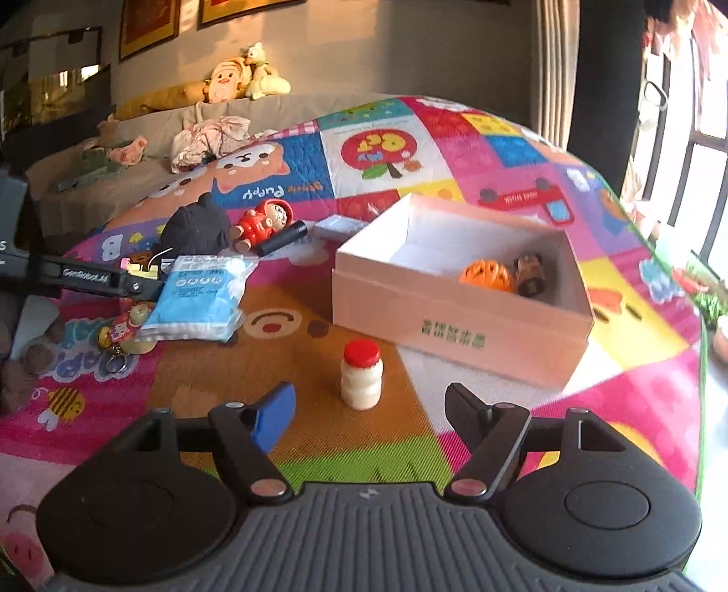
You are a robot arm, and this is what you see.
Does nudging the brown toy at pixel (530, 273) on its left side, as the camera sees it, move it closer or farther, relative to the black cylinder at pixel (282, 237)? farther
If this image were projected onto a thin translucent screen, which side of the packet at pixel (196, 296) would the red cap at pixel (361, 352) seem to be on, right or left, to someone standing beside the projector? right
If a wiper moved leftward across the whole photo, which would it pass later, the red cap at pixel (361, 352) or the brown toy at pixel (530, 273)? the red cap
